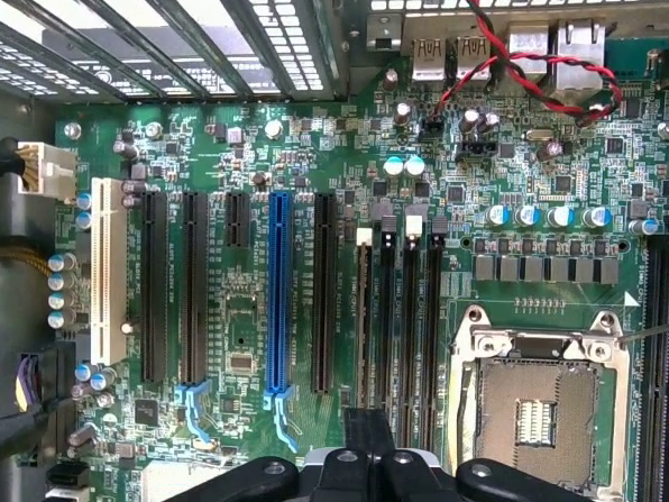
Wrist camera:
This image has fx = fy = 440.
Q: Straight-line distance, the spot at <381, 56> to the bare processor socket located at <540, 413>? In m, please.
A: Looks like 0.173 metres.
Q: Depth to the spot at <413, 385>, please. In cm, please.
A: Maybe 20.1 centimetres.
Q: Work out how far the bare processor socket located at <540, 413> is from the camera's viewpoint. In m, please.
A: Close to 0.197 metres.
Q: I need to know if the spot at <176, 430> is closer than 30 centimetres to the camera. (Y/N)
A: Y.
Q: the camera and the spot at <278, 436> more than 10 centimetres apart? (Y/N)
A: Y.
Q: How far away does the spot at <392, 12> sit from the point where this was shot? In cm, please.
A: Roughly 16.5 centimetres.
